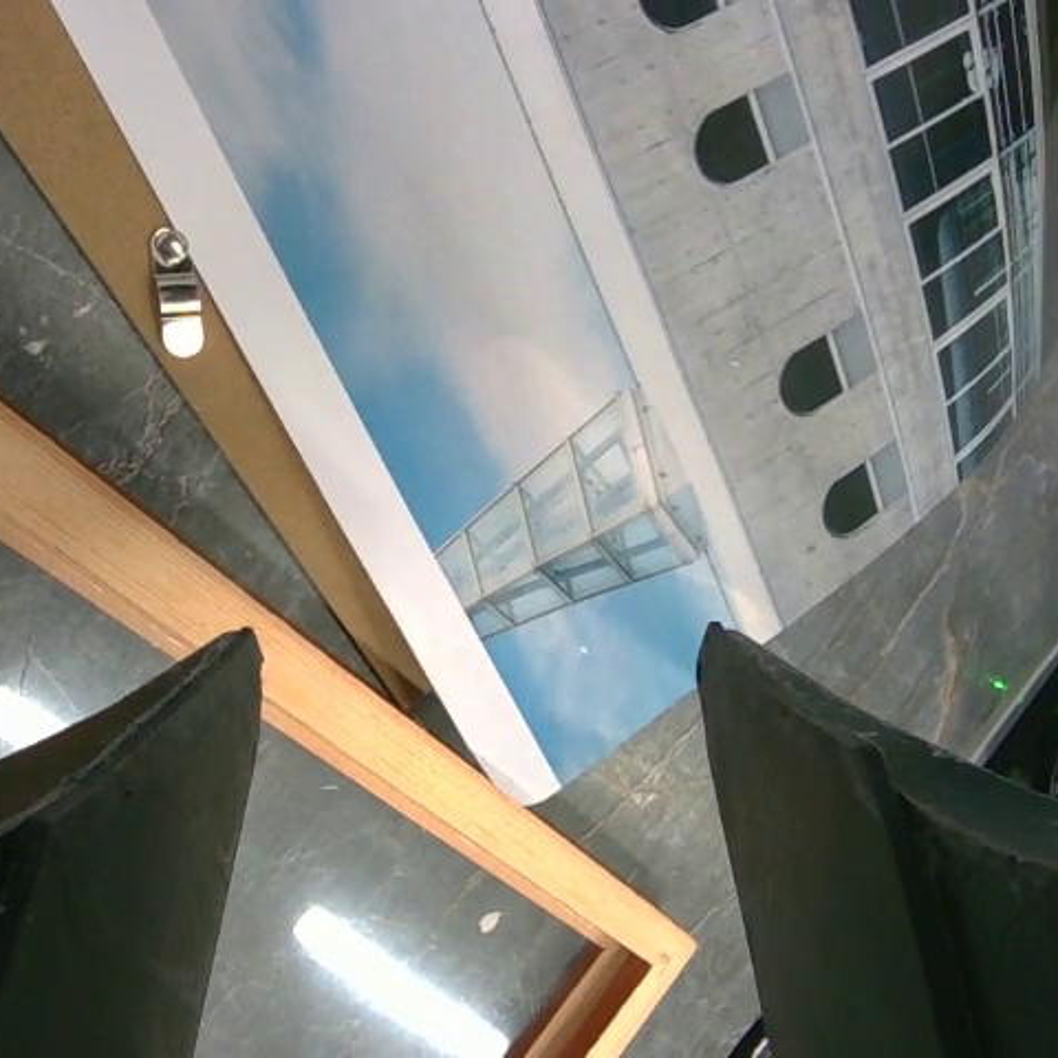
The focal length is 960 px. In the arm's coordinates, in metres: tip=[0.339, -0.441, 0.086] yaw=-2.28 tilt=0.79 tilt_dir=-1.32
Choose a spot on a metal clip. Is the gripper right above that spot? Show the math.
Metal clip: pixel (177, 281)
Spot straight below the gripper: (315, 542)
Error right in the image ≈ -0.027 m
Error up in the image ≈ 0.056 m
Image right, in the arm's axes = (cos(yaw), sin(yaw)) = (cos(-2.28), sin(-2.28)) = (-0.651, -0.759)
Image up, in the arm's axes = (-sin(yaw), cos(yaw)) = (0.759, -0.651)
Move = error right × image right + error up × image up = -0.027 × (-0.651, -0.759) + 0.056 × (0.759, -0.651) = (0.060, -0.016) m
Target = tip + move = (0.339, -0.441) + (0.060, -0.016) = (0.399, -0.457) m
Distance to move = √(0.060² + (-0.016)²) = 0.062 m
Lined up (within 0.02 m)? 0.062 ≥ 0.02, so no
